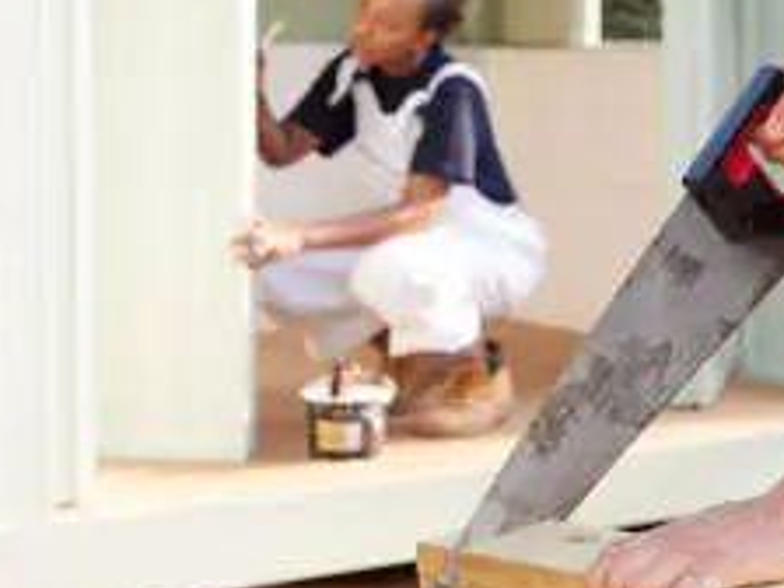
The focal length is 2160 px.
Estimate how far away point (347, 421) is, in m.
5.375
